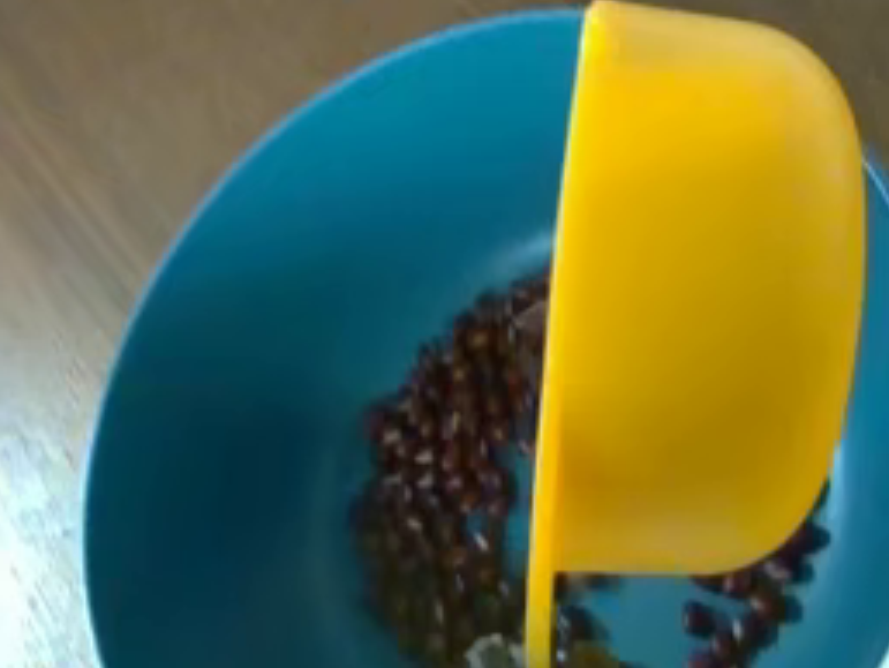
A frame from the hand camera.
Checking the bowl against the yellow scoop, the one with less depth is the yellow scoop.
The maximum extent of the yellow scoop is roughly 0.05m.
